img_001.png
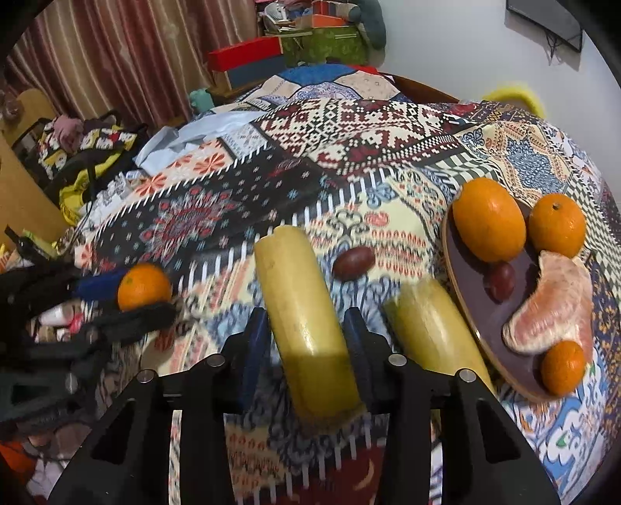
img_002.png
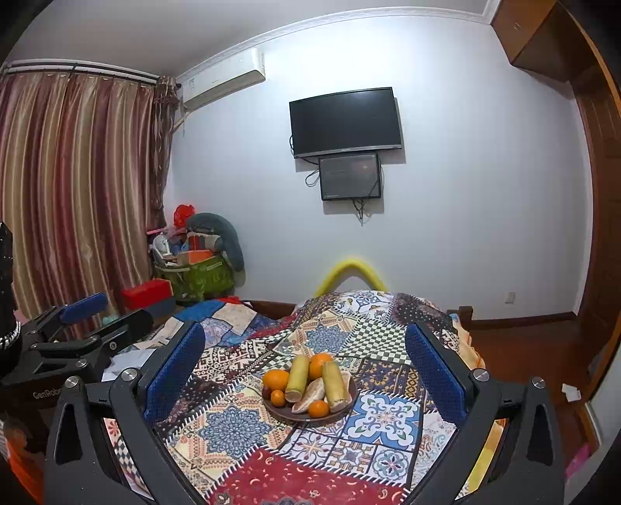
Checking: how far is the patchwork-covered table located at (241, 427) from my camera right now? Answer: The camera is 34.6 centimeters from the patchwork-covered table located at (241, 427).
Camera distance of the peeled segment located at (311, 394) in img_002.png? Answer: It's about 39.8 centimeters away.
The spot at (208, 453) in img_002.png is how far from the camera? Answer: Its depth is about 27.4 centimeters.
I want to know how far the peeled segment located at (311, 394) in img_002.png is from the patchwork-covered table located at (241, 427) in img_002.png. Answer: Close to 14.7 centimeters.
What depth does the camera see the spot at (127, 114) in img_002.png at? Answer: Its depth is about 139.1 centimeters.
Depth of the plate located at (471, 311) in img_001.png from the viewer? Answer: Around 11.4 centimeters.
